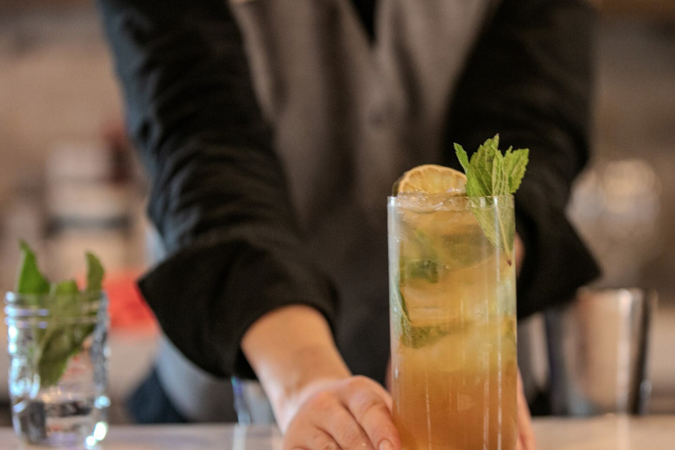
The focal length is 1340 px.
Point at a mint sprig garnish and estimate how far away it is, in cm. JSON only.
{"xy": [58, 314], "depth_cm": 98.1}
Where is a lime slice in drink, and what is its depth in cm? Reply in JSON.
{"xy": [431, 181], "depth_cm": 81.5}
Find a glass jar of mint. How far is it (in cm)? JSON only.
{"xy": [57, 366], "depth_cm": 97.6}
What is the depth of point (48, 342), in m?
0.976
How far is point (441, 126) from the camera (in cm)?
136.2
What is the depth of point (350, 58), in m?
1.351
